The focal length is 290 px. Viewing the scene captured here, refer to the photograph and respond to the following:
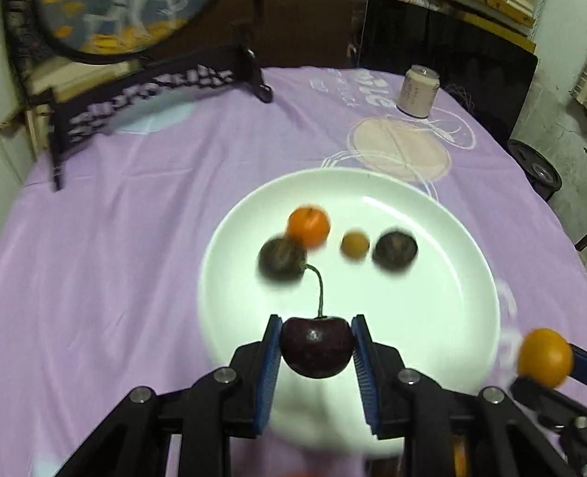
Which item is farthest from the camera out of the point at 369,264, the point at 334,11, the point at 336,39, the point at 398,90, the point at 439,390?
the point at 336,39

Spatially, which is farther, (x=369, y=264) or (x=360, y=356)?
(x=369, y=264)

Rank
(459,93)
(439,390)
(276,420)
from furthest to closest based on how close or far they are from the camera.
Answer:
(459,93)
(276,420)
(439,390)

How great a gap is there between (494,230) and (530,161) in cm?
119.1

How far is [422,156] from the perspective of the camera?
1.222ft

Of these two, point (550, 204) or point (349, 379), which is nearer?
point (349, 379)

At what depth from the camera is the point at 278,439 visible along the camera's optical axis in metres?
0.166

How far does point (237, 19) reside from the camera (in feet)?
2.721

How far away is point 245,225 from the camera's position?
0.816 ft

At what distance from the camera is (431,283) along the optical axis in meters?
0.244

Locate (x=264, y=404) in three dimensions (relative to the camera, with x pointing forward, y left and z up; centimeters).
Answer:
(7.5, 1.0, -4.9)

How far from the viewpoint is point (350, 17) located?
85.0 centimetres

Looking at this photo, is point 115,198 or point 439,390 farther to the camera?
point 115,198

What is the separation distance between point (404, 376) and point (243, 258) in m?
0.184

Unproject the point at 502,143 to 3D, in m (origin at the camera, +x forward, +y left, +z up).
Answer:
(1.191, -1.129, 0.539)

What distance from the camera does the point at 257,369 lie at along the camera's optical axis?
8.6cm

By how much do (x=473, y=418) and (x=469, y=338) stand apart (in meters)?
0.183

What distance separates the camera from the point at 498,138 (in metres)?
1.212

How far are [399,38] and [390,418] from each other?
1235 millimetres

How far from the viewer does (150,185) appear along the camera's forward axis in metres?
0.314

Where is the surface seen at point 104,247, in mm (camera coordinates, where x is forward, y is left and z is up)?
(252, 199, -7)

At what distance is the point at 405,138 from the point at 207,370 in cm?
40.7

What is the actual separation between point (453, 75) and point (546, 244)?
1.093 m
